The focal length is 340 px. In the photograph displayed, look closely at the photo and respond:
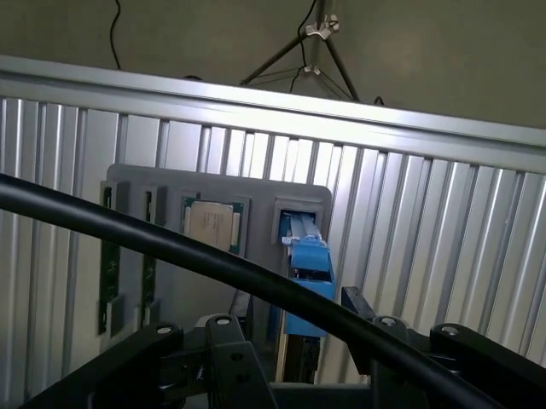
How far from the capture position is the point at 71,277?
331 millimetres

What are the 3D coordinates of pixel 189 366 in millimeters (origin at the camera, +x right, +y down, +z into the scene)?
(-25, 47, 99)

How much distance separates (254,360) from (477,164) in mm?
291

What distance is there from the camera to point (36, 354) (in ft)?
1.126

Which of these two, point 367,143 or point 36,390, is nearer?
point 367,143

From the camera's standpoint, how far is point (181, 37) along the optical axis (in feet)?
3.693

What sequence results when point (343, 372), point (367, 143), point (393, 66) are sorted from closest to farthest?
point (367, 143), point (343, 372), point (393, 66)

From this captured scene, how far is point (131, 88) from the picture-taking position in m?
0.303

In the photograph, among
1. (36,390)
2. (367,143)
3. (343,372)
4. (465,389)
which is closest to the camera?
(465,389)

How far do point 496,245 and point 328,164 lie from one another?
0.169 m

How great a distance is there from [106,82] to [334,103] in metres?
0.208

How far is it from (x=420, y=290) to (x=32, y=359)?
0.395 m

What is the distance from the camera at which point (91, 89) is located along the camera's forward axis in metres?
0.307

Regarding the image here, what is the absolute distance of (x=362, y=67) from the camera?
111.1 centimetres

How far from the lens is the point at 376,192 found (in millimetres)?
302

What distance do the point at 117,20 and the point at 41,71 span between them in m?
1.027

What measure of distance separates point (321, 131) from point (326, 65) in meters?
0.846

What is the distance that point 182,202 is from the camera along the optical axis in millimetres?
296

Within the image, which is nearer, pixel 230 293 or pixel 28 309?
pixel 230 293

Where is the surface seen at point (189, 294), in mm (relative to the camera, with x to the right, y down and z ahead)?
(-78, 81, 315)

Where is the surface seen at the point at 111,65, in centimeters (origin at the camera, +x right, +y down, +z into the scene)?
(-55.6, -49.3, 114.4)

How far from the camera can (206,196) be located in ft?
0.980

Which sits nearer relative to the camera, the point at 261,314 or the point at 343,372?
the point at 261,314
